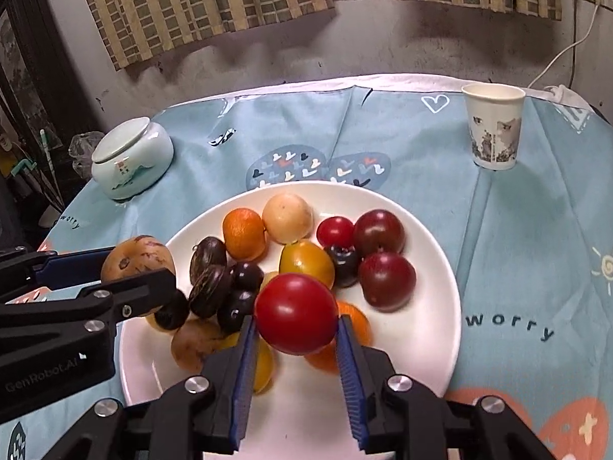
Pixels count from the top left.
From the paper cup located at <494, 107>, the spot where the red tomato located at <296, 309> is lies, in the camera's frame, 18.6 cm to the left, 15.3 cm down and 12.5 cm back.
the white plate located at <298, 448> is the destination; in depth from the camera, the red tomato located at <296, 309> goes farther
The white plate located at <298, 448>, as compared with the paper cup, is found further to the left in the image.
